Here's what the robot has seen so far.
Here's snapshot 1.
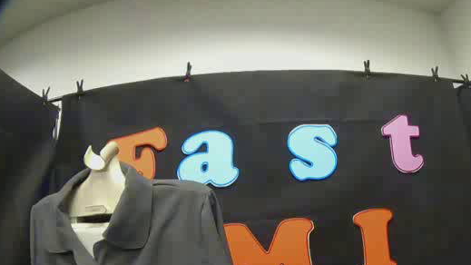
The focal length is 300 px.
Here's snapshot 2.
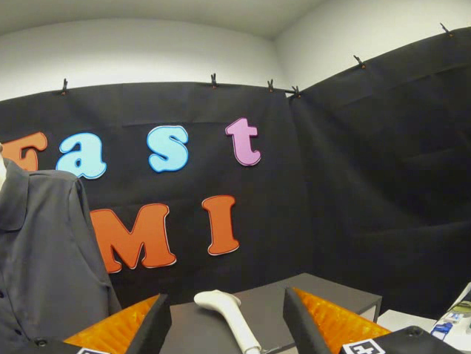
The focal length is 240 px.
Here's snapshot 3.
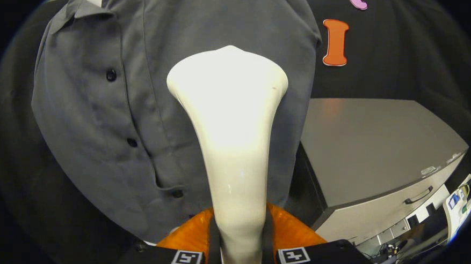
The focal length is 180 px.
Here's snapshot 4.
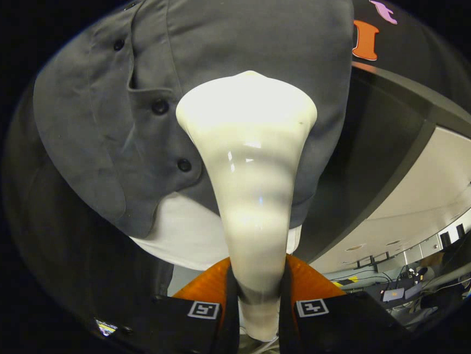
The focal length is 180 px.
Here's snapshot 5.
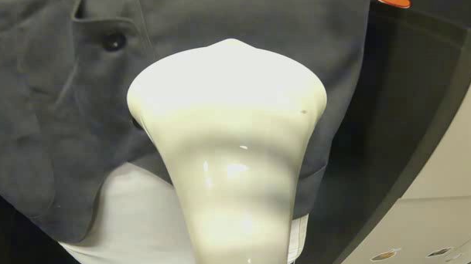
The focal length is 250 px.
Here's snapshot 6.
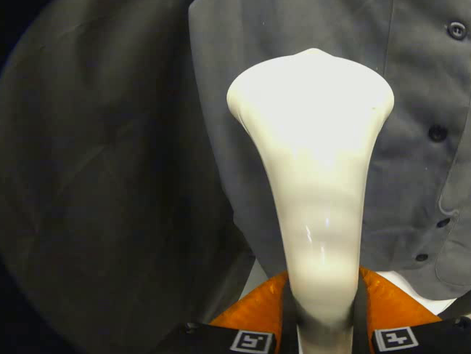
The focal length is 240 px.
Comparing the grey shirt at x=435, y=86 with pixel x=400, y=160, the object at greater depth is pixel x=400, y=160.
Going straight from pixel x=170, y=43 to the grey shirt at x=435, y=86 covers 72 cm.
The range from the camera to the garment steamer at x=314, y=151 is 10 cm.
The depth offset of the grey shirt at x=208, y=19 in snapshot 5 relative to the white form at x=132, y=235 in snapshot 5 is -11 cm.
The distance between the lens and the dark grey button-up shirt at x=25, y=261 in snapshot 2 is 29 cm.
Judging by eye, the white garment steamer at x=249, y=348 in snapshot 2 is 32 cm from the camera.
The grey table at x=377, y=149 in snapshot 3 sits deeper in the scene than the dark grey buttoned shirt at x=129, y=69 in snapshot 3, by 6 cm.
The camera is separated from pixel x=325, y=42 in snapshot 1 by 196 cm.
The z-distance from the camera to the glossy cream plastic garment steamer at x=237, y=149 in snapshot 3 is 11 cm.
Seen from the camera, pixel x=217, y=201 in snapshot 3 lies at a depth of 11 cm.
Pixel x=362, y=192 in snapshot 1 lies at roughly 118 cm from the camera.
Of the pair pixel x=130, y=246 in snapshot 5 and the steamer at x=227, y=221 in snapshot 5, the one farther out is pixel x=130, y=246 in snapshot 5.
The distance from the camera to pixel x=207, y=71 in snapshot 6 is 19 cm.
